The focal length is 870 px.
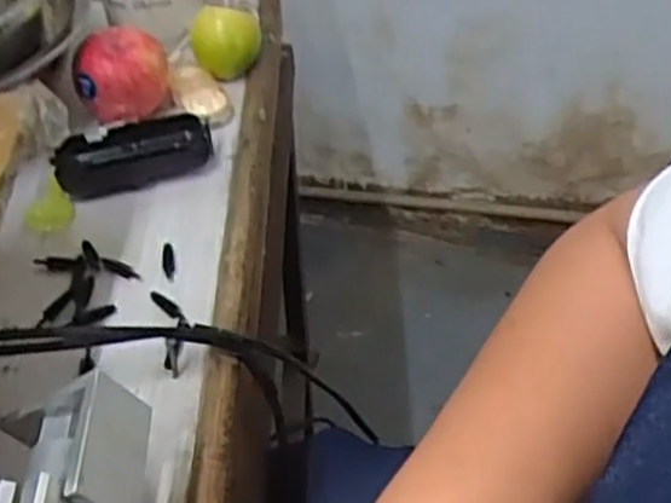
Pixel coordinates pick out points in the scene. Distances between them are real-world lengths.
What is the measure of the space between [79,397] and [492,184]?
1.179 metres

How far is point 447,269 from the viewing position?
159.4 centimetres

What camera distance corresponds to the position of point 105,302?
1.774ft

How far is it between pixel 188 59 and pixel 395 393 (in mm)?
777

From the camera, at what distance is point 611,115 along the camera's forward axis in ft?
4.386

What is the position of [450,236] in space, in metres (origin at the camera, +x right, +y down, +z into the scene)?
(0.208, -0.027, 1.566)

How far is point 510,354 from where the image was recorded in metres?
0.373

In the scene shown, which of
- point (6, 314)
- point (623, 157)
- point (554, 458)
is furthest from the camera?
point (623, 157)

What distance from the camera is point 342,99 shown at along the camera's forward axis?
1.419 metres

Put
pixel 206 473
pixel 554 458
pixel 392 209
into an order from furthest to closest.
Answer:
pixel 392 209, pixel 206 473, pixel 554 458

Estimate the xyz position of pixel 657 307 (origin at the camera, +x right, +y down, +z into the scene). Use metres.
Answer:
(0.121, 0.021, 0.327)

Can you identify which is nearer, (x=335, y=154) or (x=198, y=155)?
(x=198, y=155)

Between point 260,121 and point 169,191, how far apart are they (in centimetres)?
9.7

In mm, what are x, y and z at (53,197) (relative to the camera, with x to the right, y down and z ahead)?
(-195, -37, 599)

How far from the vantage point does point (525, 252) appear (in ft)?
5.066

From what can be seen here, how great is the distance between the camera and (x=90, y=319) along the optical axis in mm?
521

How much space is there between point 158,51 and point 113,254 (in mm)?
171

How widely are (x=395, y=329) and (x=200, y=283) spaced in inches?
37.57

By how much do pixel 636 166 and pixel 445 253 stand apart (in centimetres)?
36.8

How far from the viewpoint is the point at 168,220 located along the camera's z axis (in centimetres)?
58.9

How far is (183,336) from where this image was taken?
1.563 ft

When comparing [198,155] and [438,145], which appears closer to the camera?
[198,155]

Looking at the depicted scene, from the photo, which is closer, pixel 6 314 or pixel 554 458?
pixel 554 458
